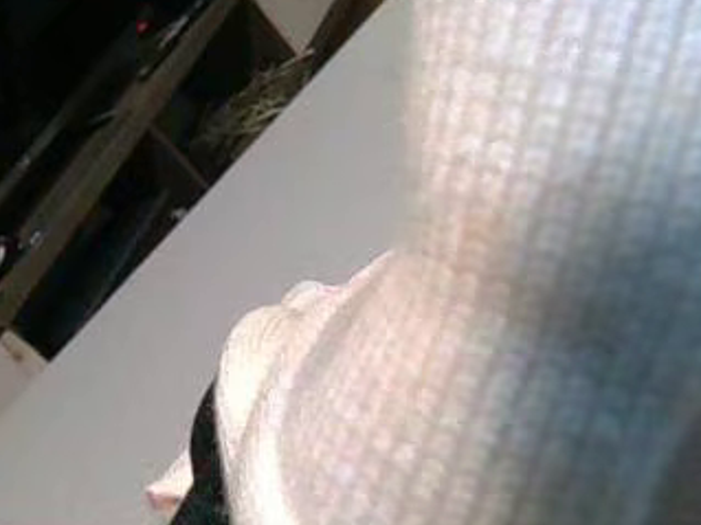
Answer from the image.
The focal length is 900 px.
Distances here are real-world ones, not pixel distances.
Going straight from the point at x=546, y=376 to the point at x=488, y=517 covers 0.01m.
In this image, the depth of the point at x=587, y=84 is roughly 0.05m.
The distance between the lens and the point at x=576, y=66 is 0.05m.
In this image, the depth of the point at x=471, y=139 is roughly 0.05m.
